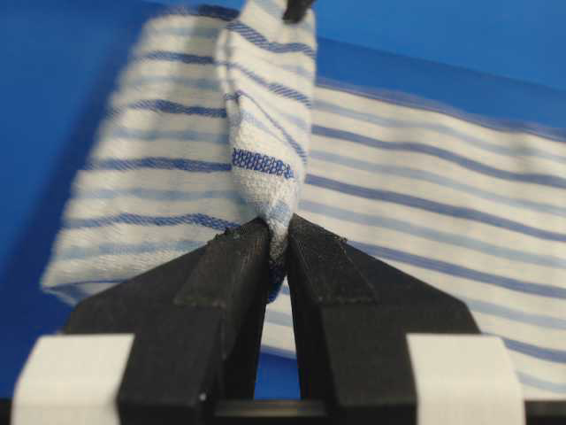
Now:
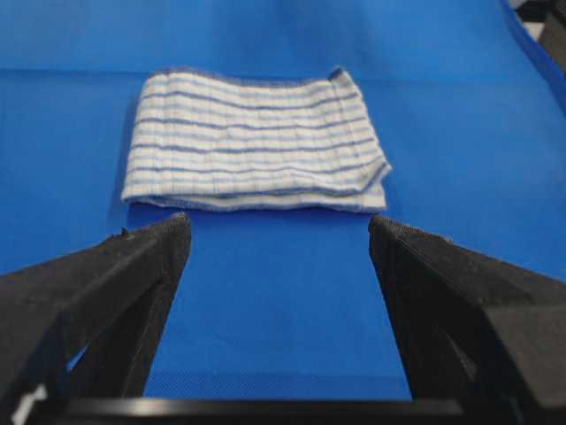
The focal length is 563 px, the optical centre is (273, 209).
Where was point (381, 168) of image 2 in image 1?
out of view
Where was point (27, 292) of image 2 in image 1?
on the gripper
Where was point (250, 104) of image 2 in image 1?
[438, 143]
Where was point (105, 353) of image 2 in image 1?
on the gripper
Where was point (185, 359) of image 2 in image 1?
out of view
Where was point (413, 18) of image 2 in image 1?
out of view
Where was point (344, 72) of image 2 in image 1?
out of view
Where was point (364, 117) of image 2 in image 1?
out of view
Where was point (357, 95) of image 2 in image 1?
out of view
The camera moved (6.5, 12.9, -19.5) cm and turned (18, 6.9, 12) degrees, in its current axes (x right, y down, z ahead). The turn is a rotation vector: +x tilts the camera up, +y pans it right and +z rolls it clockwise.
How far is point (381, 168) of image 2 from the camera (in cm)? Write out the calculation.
Match in image 1: out of view, so can't triangulate
Estimated depth ≈ 40.2 cm
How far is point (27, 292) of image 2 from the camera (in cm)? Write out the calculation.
Match in image 1: it moves with the camera, so can't triangulate
Estimated depth ≈ 9.8 cm
